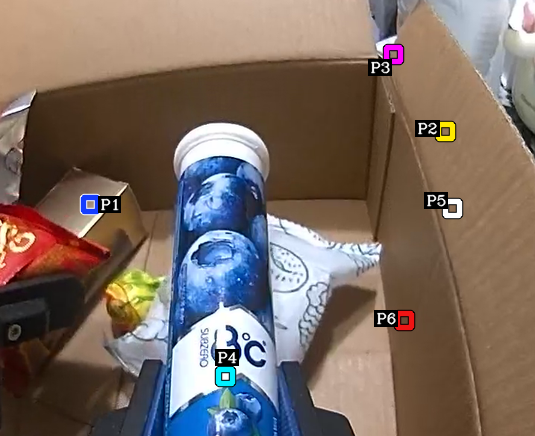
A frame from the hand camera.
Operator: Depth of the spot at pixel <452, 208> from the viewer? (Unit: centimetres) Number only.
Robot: 12.0
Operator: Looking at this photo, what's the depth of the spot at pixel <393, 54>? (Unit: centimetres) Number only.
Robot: 17.2
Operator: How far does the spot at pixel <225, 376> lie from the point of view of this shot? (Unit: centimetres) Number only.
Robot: 9.6
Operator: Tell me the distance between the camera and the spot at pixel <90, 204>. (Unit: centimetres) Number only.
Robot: 20.8
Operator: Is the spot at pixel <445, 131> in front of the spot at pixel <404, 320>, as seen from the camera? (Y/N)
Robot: Y
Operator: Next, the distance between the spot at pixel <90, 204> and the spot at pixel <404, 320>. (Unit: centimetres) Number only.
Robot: 15.0
